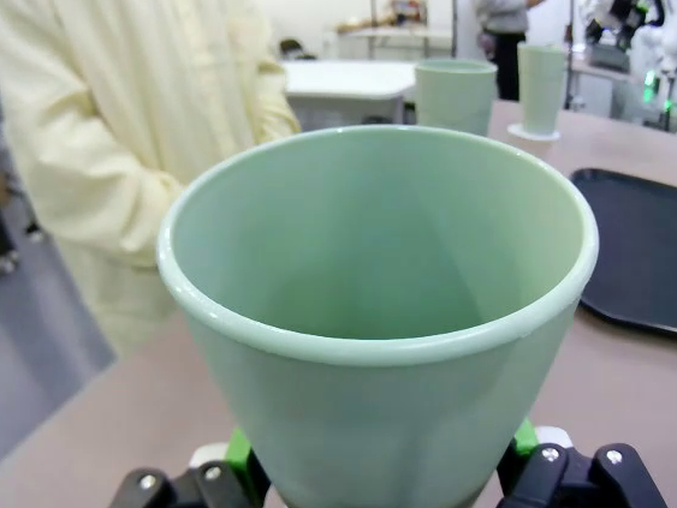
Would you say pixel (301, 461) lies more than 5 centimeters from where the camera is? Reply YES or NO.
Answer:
YES
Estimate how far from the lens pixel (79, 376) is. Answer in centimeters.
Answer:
about 132.3 centimeters
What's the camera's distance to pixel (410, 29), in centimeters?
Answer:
about 320.5 centimeters
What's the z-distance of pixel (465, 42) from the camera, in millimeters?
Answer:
about 2437 millimeters
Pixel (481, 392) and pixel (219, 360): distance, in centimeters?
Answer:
about 4.2 centimeters
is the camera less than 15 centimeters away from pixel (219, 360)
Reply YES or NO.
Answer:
YES
